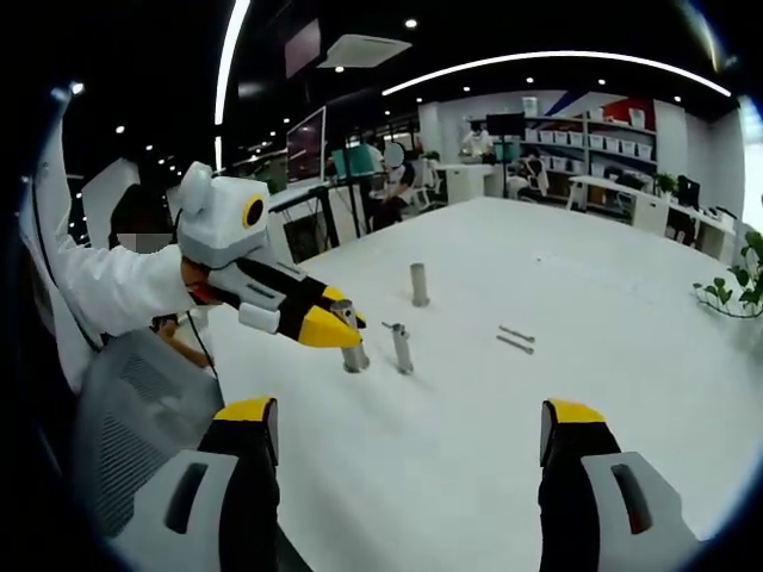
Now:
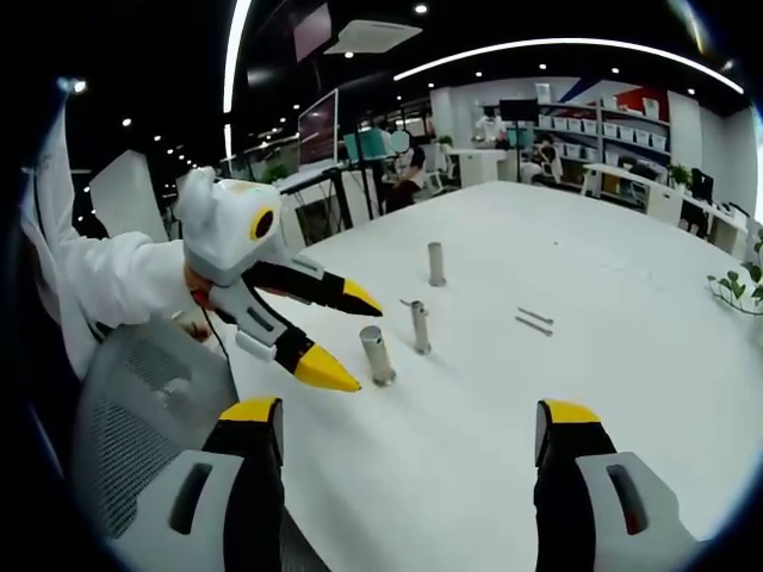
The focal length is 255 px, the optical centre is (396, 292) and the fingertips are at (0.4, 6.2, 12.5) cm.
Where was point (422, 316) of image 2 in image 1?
[403, 339]
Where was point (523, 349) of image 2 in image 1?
[505, 367]
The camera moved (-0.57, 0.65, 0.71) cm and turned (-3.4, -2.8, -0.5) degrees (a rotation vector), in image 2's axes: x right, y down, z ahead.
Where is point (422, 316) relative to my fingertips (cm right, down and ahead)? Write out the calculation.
Match in image 1: (403, 339)
Lens distortion: small
With the camera's turn undone = (403, 339) rotated by (3.4, 2.8, 0.5) degrees = (415, 324)
Shift in y = 324 - 316 = 8 px, too small to triangulate
Estimated depth ≈ 24.2 cm
Right of the camera = (x - centre x) × depth / focal length = (422 - 396) × 24.2 / 255 = 2.5 cm
Down from the camera = (y - centre y) × depth / focal length = (316 - 292) × 24.2 / 255 = 2.3 cm
Offset = (right, down, depth) - fingertips = (2.5, 2.3, 24.2) - (0.4, 6.2, 12.5) = (2.1, -3.9, 11.7) cm
Between the fingers? no
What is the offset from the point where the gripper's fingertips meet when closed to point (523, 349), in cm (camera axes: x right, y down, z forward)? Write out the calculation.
Match in image 1: (505, 367)
Lens distortion: too large to triangulate
Estimated depth ≈ 24.7 cm
Right of the camera ≈ 13.8 cm
Down from the camera ≈ 6.2 cm
Offset = (right, down, depth) - fingertips = (13.8, 6.2, 24.7) - (0.4, 6.2, 12.5) = (13.4, 0.0, 12.2) cm
Between the fingers? no
